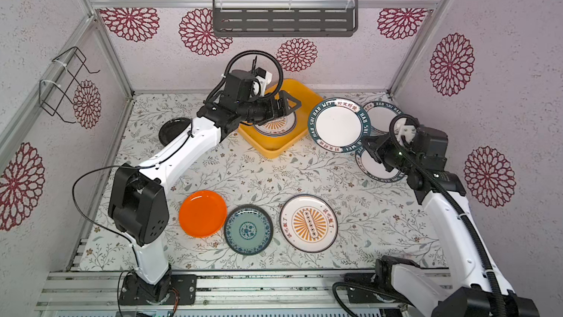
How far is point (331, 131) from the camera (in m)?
0.843
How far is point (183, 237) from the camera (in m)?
0.848
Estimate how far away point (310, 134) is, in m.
0.828
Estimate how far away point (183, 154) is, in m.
0.523
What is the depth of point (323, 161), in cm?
102.4
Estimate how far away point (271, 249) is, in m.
0.825
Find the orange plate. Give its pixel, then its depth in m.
(202, 213), 0.875 m
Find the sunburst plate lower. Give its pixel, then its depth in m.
(307, 223), 0.869 m
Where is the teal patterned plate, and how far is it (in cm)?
(248, 229), 85.9 cm
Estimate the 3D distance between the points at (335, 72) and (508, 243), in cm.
79.0
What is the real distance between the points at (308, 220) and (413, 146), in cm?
39.9
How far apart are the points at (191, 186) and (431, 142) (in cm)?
71.6
